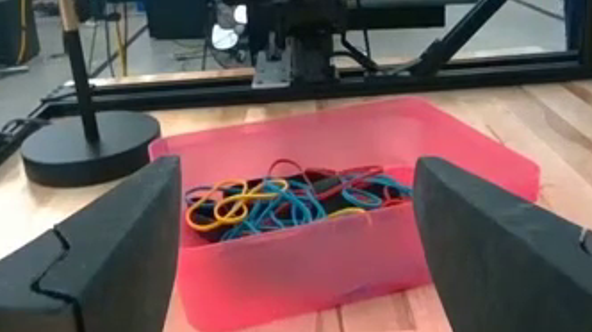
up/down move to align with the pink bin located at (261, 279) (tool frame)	down: 19 centimetres
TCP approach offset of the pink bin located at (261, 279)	20 centimetres
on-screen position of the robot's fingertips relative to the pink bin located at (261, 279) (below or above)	above
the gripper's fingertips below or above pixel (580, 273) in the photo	above
